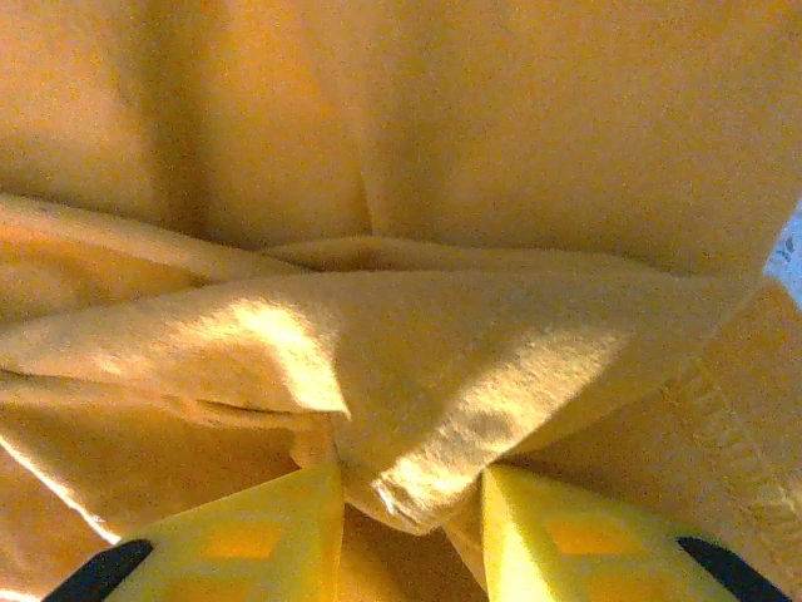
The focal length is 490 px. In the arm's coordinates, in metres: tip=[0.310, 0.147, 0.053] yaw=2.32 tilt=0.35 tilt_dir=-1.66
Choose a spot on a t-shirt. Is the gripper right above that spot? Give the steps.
T-shirt: pixel (426, 414)
Going straight down, the gripper lands at: (415, 476)
Offset right in the image ≈ 0.002 m
Offset up in the image ≈ 0.012 m
Image right, in the arm's axes = (cos(yaw), sin(yaw)) = (cos(2.32), sin(2.32)) = (-0.681, 0.732)
Image up, in the arm's axes = (-sin(yaw), cos(yaw)) = (-0.732, -0.681)
Move = offset right · image right + offset up · image up = 0.002 · (-0.681, 0.732) + 0.012 · (-0.732, -0.681) = (-0.010, -0.007) m
Goal = tip + move = (0.310, 0.147) + (-0.010, -0.007) = (0.300, 0.140) m
Distance to move = √((-0.010)² + (-0.007)²) = 0.012 m
Lined up (within 0.02 m)? 0.012 < 0.02, so yes
